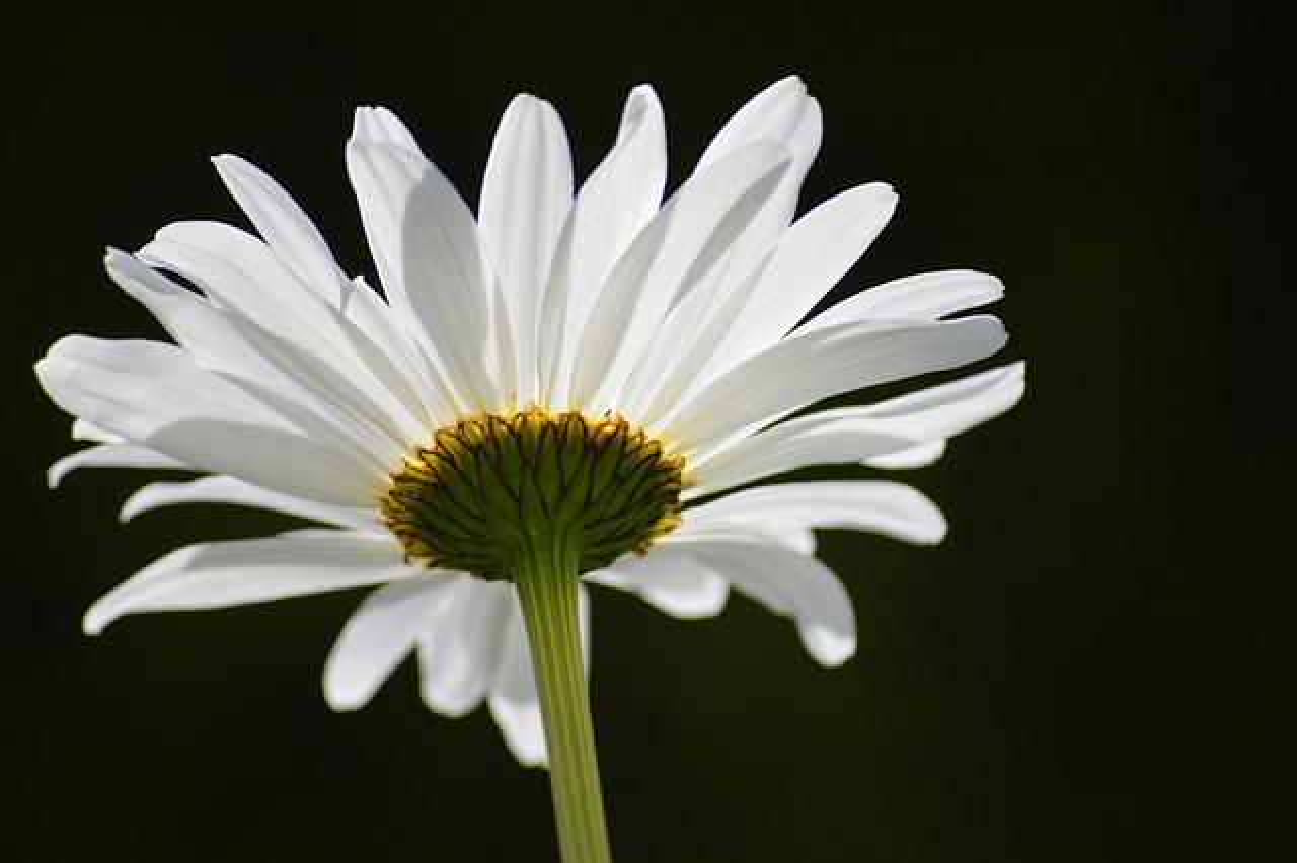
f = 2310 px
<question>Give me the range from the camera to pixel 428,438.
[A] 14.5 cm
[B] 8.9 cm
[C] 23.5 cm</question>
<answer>A</answer>
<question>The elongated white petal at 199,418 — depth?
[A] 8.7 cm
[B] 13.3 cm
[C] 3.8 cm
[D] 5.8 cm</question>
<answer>B</answer>
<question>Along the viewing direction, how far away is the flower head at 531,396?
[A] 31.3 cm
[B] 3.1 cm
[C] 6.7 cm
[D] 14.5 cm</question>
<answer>D</answer>
